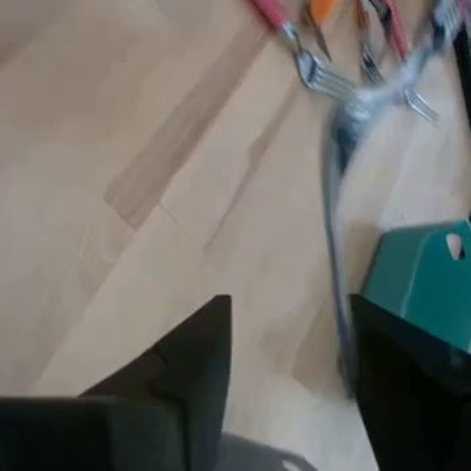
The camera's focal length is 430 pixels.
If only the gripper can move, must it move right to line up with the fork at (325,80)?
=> yes
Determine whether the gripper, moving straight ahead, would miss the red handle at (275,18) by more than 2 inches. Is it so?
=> yes
